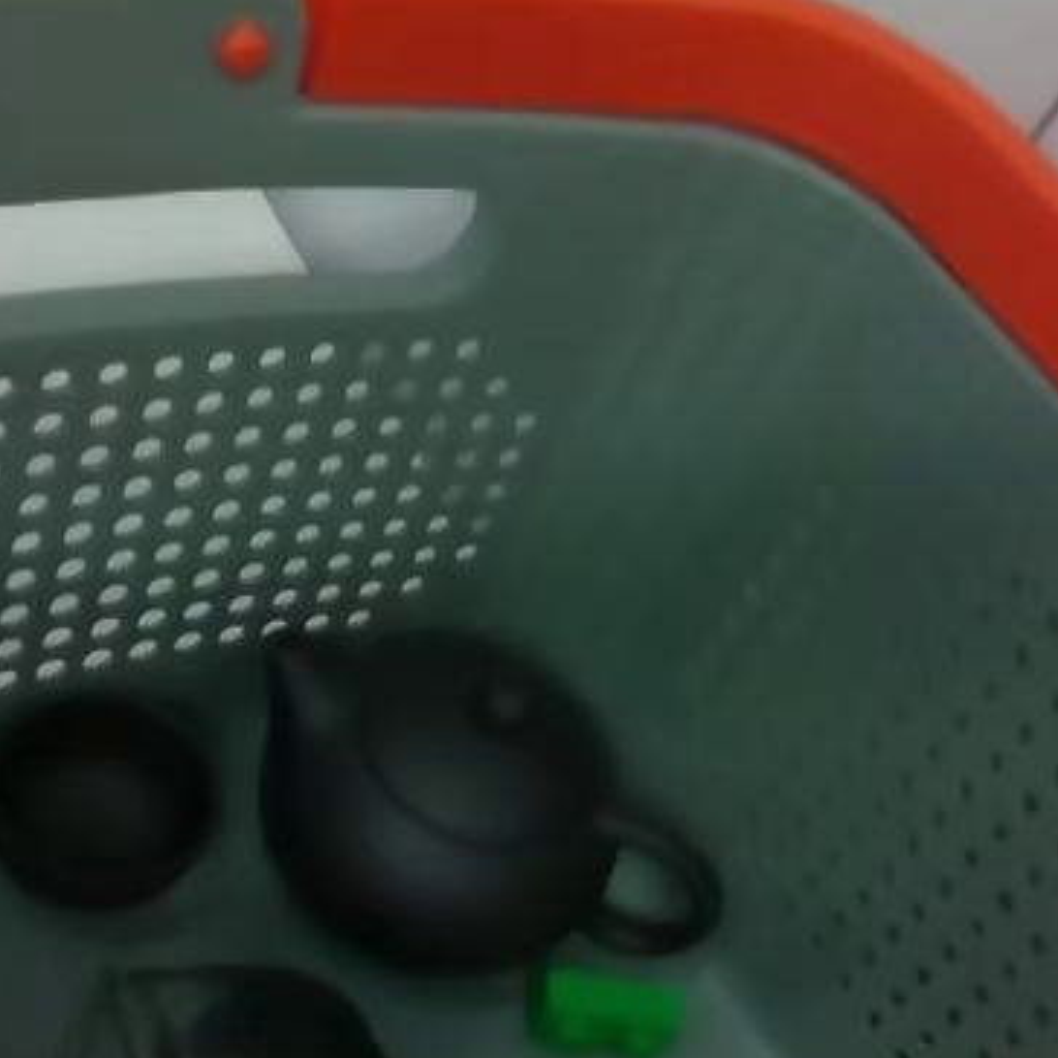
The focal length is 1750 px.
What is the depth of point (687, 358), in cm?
35.7
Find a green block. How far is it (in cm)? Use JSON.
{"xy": [608, 1010], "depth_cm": 38.8}
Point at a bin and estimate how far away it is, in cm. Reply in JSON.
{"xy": [966, 800], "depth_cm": 34.4}
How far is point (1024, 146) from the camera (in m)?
0.303
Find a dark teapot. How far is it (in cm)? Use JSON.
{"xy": [443, 800], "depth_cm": 35.7}
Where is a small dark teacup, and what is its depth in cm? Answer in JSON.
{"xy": [97, 794], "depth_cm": 36.4}
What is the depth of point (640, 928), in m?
0.401
